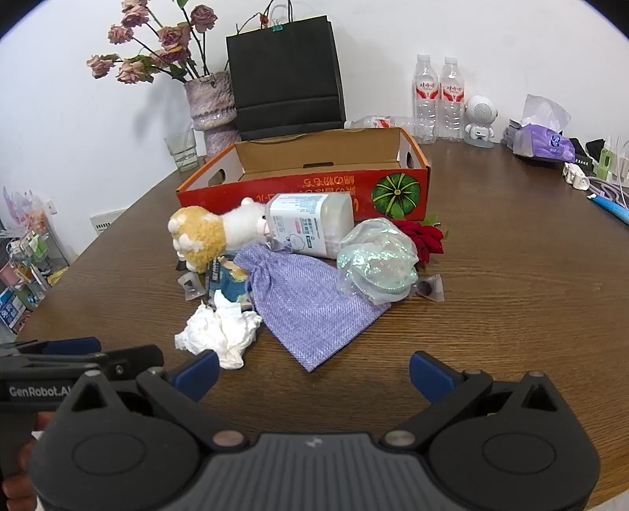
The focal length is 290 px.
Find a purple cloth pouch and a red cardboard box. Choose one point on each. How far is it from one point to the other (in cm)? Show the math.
Purple cloth pouch: at (298, 300), depth: about 25.1 cm
Red cardboard box: at (313, 157), depth: about 53.2 cm
Gap across the image: about 26.2 cm
Depth gap = 53.2 - 25.1 = 28.1 cm
Distance = sqrt(gap across the image^2 + depth gap^2) = sqrt(26.2^2 + 28.1^2) = 38.4 cm
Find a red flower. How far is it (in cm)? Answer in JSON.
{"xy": [427, 238], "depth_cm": 24.4}
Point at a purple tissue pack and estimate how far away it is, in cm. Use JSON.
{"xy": [538, 142], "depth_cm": 44.5}
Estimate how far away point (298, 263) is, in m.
0.28
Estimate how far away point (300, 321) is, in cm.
24.0
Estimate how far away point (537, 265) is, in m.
0.27
